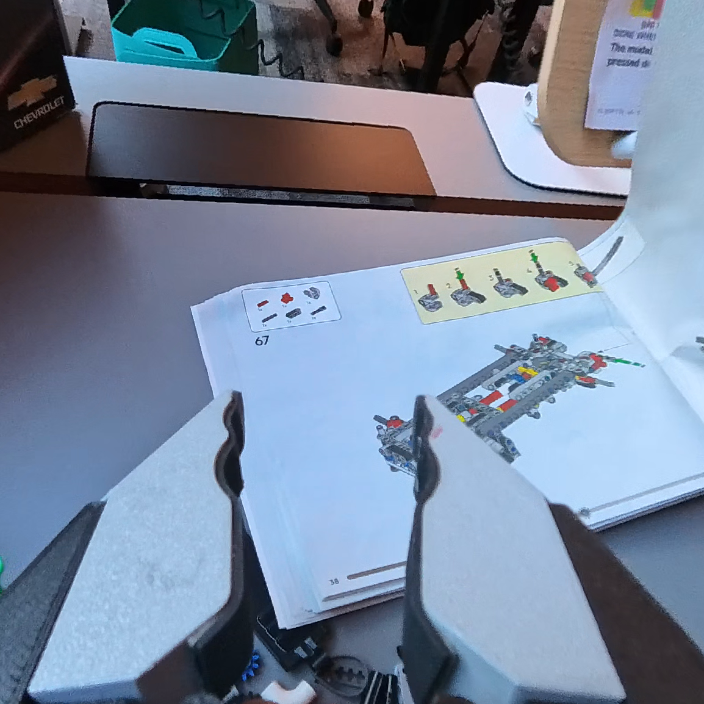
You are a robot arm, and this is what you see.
Input: How far does pixel (145, 499) lie from the point of view of this shot?
Output: It's 8.7 centimetres away.
Input: Give me the depth of pixel (371, 150).
Output: I'd say 44.6 centimetres.
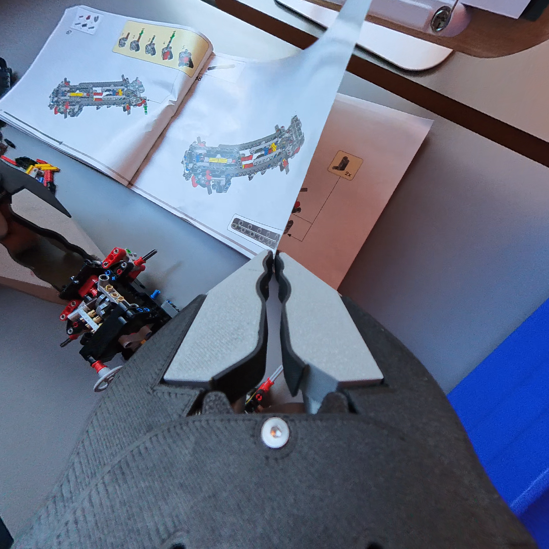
Input: How far does pixel (313, 96) lie from the point of view of this shot?
Output: It's 17.3 centimetres away.
Input: Give me the depth of pixel (64, 361).
Output: I'd say 24.7 centimetres.
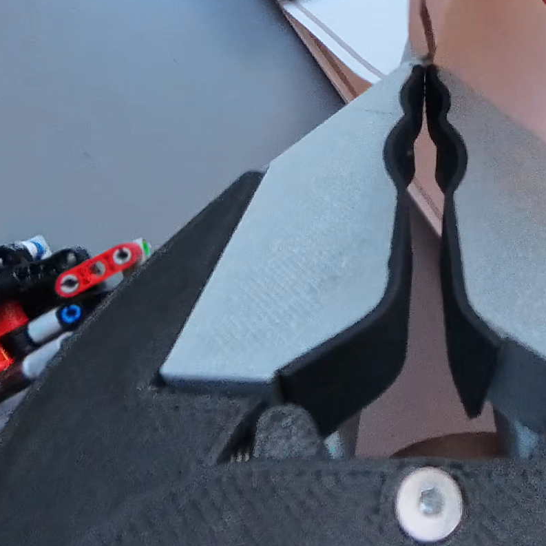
Input: How far does pixel (140, 483) lie from the point of view of this shot?
Output: It's 6.7 centimetres away.
Input: Give me the depth of pixel (254, 99).
Output: I'd say 21.1 centimetres.
